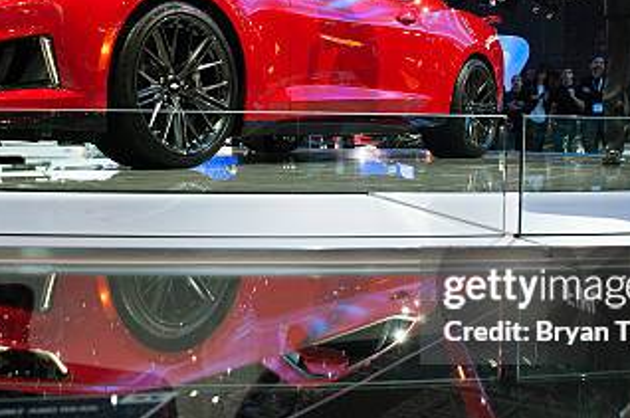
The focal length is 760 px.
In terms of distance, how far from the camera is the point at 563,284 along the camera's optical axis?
182 cm

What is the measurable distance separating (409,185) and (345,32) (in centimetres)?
144

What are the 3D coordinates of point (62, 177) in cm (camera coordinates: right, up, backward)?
(-91, 12, -274)

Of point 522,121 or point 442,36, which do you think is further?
point 442,36

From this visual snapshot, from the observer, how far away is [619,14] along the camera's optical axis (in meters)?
3.91

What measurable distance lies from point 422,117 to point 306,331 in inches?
30.1

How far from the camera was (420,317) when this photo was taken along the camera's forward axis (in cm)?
169

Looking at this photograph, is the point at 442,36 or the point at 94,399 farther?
the point at 442,36

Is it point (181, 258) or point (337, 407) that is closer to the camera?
point (337, 407)

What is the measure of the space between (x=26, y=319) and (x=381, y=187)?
4.89 ft

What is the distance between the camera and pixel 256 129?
2683mm

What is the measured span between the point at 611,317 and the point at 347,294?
60 centimetres

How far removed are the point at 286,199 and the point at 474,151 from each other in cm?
67

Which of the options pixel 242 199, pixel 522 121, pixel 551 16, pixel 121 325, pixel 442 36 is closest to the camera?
pixel 121 325

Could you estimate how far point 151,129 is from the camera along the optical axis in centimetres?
282

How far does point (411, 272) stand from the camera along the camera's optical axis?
6.07ft

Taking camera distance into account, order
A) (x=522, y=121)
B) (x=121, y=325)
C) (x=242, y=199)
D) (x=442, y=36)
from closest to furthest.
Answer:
(x=121, y=325), (x=522, y=121), (x=242, y=199), (x=442, y=36)

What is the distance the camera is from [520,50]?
35.1 feet

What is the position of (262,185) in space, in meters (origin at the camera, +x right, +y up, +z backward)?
(-0.20, 0.09, -2.92)

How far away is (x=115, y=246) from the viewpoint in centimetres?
183

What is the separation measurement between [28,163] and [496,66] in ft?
11.7

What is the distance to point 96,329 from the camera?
1.56 m

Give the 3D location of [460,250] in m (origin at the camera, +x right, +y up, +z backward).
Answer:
(0.35, -0.10, -1.86)
